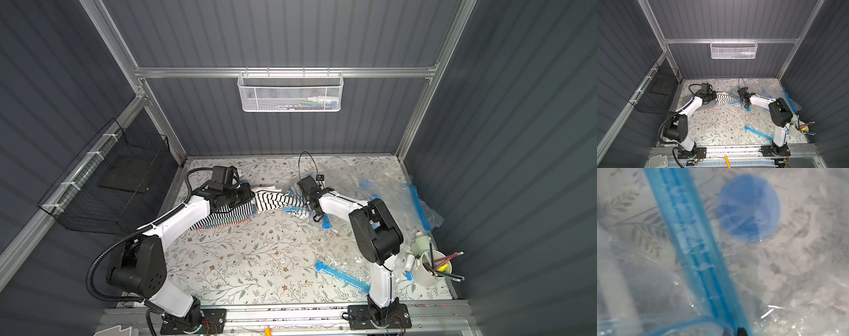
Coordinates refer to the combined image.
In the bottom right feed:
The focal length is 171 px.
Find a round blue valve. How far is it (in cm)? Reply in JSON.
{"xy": [747, 207], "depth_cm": 15.1}
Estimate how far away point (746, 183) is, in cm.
15.4
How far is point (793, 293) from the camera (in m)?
0.144
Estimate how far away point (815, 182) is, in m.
0.163
